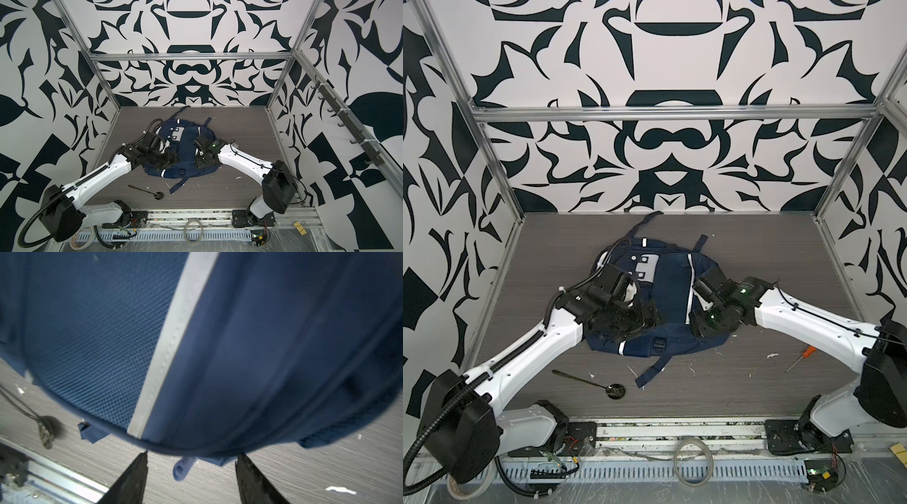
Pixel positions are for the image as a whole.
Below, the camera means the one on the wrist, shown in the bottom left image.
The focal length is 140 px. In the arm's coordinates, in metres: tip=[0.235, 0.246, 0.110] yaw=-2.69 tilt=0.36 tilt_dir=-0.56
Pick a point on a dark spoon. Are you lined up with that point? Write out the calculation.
Dark spoon: at (46, 430)
Spot straight below the gripper: (207, 406)
Error right in the image ≈ -0.258 m
Error up in the image ≈ -0.051 m
Image right, in the arm's axes = (cos(yaw), sin(yaw)) = (cos(-2.69), sin(-2.69)) = (-0.900, -0.436)
Image up, in the arm's axes = (-sin(yaw), cos(yaw)) = (0.436, -0.900)
Move = error right × image right + error up × image up = -0.258 × (-0.900, -0.436) + (-0.051) × (0.436, -0.900) = (0.210, 0.158) m
New position = tip + move = (0.235, 0.246) + (0.210, 0.158) = (0.445, 0.404) m
Length of the move = √(0.210² + 0.158²) = 0.263 m
Lined up (within 0.02 m)? 0.263 ≥ 0.02, so no
